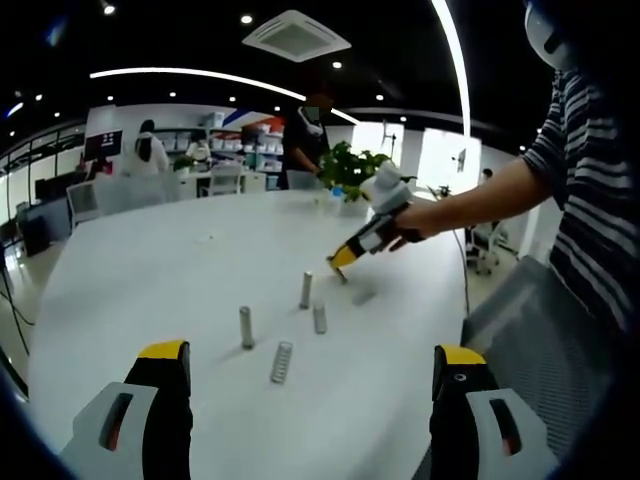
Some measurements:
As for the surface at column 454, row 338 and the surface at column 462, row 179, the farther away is the surface at column 462, row 179.
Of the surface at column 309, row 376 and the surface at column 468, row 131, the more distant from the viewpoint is the surface at column 468, row 131.
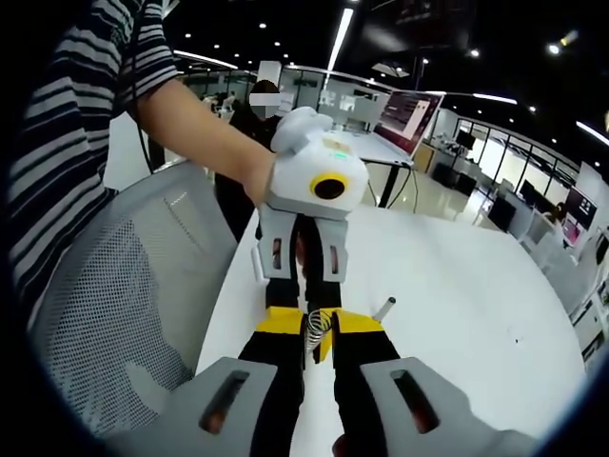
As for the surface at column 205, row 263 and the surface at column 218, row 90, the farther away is the surface at column 218, row 90.
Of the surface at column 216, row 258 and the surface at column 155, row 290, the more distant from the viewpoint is the surface at column 216, row 258.
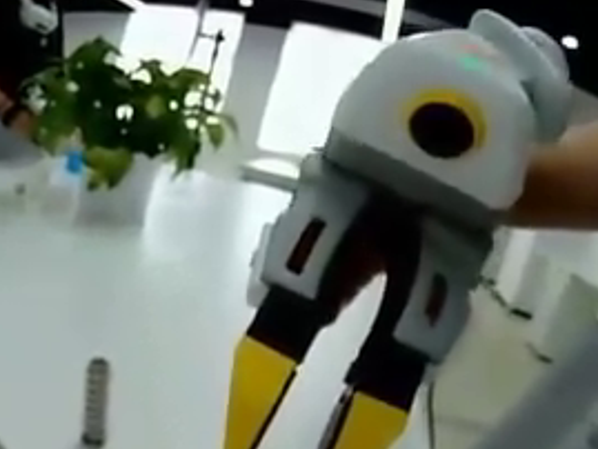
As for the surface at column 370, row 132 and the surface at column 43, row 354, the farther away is the surface at column 43, row 354.
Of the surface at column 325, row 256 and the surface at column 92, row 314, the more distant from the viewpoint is the surface at column 92, row 314.
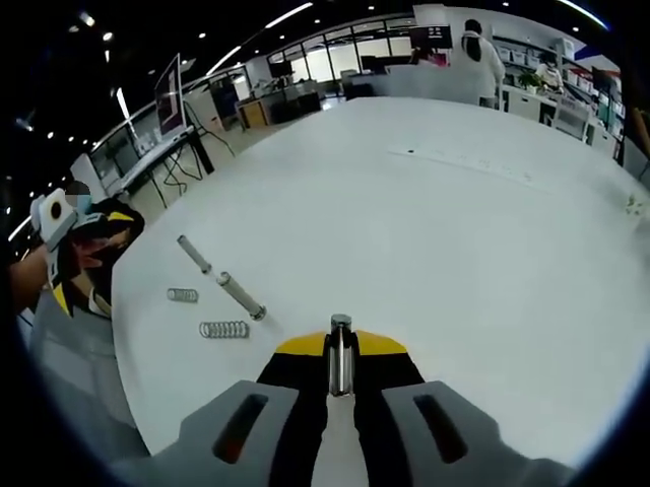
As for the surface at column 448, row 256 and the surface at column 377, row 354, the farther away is the surface at column 448, row 256.
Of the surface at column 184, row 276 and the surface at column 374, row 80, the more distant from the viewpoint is the surface at column 374, row 80.
